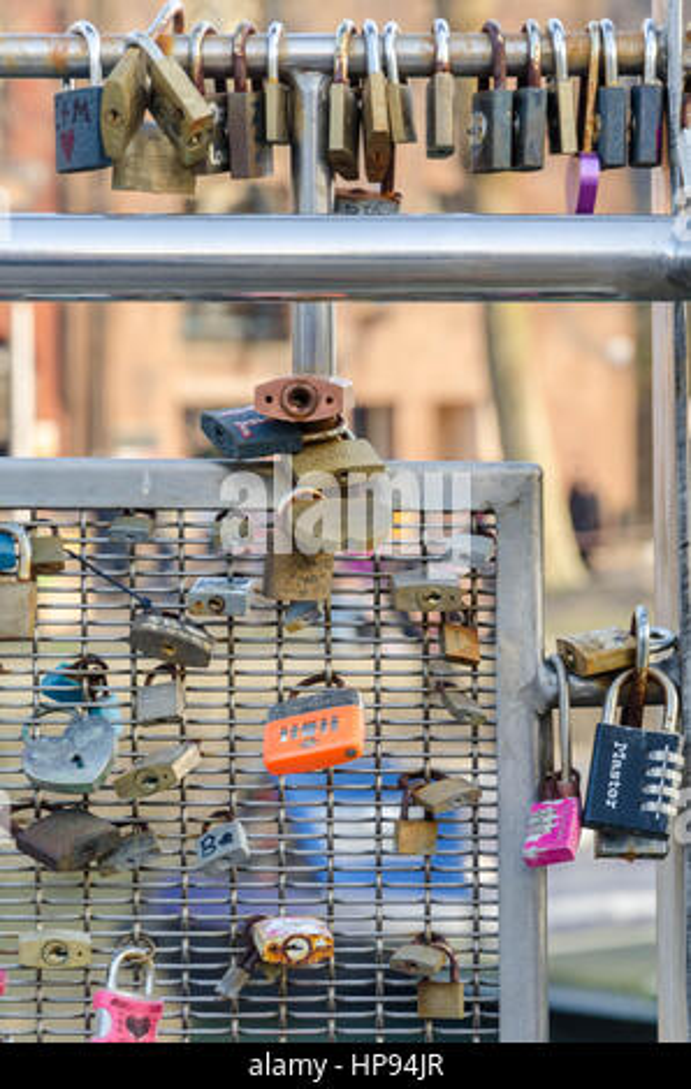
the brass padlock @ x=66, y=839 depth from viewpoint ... 0.906 m
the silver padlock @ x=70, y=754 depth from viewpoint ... 0.897 m
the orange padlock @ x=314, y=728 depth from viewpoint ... 0.885 m
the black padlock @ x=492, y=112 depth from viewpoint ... 0.890 m
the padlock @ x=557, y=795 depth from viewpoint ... 0.913 m
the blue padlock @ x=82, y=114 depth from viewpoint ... 0.876 m
